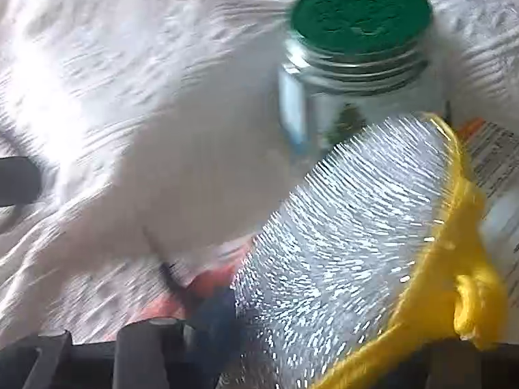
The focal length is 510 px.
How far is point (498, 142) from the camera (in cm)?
23.0
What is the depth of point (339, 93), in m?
0.208
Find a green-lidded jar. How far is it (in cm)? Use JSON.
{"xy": [359, 64], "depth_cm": 20.0}
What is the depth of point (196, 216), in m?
0.248
